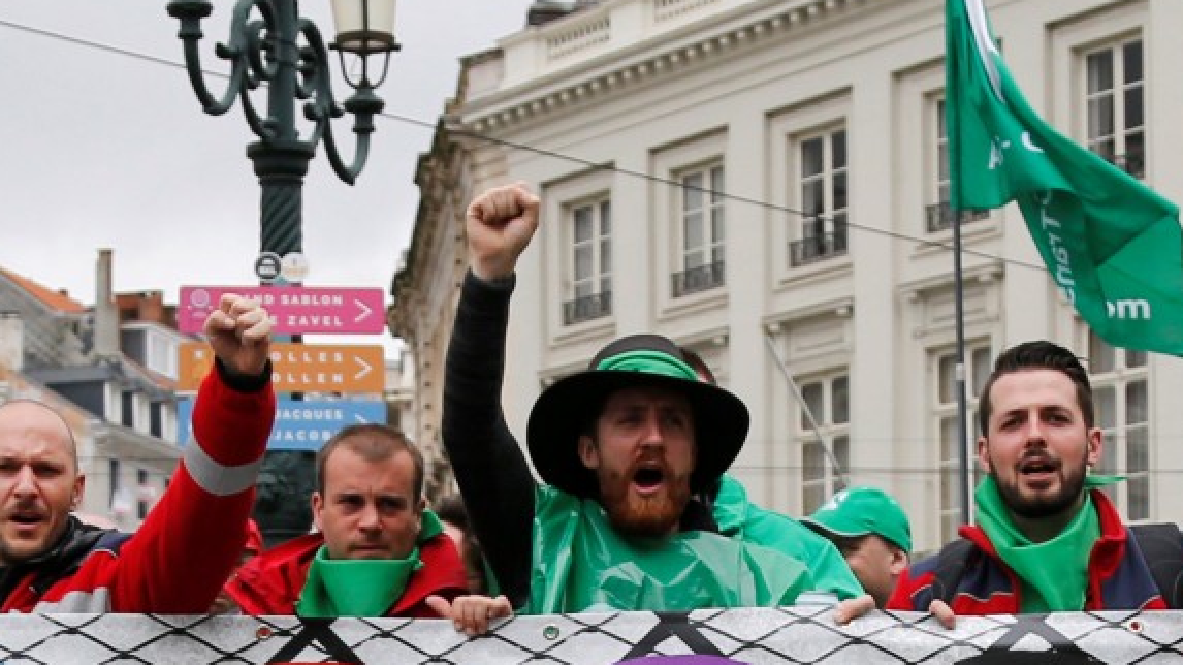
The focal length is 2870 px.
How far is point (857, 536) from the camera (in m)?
8.070
